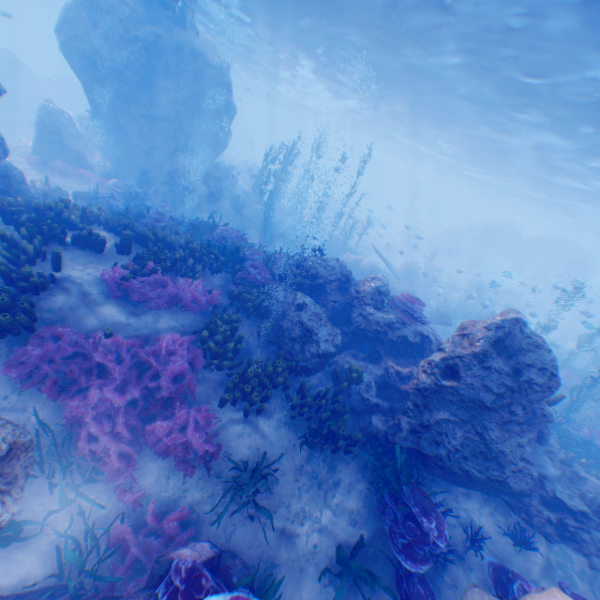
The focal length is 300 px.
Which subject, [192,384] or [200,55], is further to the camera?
[200,55]

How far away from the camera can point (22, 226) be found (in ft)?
24.4

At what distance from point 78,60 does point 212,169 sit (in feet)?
30.1

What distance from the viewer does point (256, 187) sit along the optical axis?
966 inches

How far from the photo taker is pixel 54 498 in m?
5.02

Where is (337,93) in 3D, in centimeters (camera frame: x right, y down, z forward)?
(361, -1968, 2856)

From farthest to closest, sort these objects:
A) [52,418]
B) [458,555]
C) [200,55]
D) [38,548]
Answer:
[200,55], [458,555], [52,418], [38,548]

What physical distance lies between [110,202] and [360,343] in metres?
14.7

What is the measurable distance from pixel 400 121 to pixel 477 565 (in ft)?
107

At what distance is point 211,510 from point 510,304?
35516 millimetres

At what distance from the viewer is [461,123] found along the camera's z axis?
73.2ft

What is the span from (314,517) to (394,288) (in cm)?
1199

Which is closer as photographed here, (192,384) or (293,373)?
(192,384)

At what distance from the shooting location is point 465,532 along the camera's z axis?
20.8 ft

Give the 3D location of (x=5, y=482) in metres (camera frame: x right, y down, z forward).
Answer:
(-3.22, 1.99, 3.28)

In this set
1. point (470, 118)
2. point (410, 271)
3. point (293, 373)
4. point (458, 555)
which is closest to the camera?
point (458, 555)

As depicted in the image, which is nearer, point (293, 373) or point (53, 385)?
point (53, 385)

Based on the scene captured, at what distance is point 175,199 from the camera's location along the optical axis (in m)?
21.4

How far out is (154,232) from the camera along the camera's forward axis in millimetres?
9750

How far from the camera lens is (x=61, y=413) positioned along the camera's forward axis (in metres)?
5.64

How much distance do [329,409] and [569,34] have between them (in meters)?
14.4

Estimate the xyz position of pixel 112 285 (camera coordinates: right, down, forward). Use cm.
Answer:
(-460, -36, 734)

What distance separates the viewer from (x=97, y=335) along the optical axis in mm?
6422
